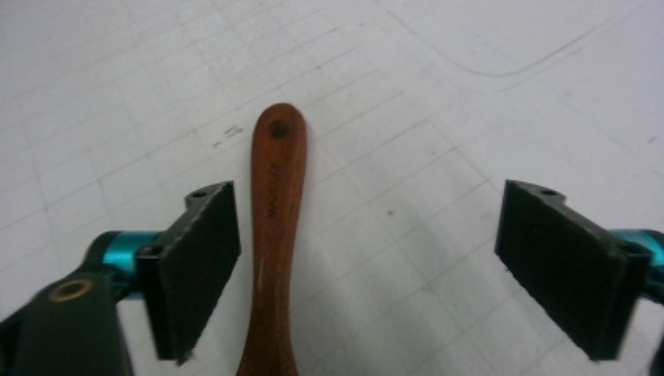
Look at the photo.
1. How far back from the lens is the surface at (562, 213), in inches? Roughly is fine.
3 in
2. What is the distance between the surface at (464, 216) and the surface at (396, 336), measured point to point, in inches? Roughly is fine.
2 in
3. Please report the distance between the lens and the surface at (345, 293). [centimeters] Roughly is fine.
12 cm
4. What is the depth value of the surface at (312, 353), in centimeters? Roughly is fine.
12 cm
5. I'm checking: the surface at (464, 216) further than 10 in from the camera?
No
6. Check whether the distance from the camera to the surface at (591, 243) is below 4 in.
Yes
